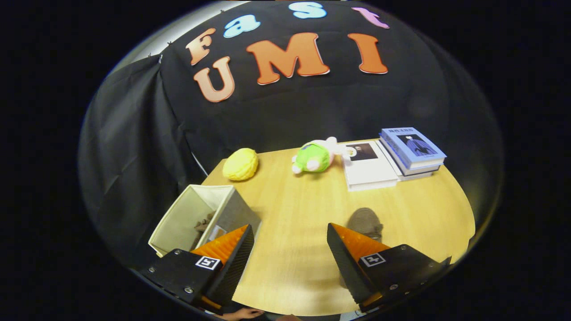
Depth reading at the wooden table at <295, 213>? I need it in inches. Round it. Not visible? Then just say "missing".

16

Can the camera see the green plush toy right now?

yes

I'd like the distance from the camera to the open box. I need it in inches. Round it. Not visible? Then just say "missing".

15

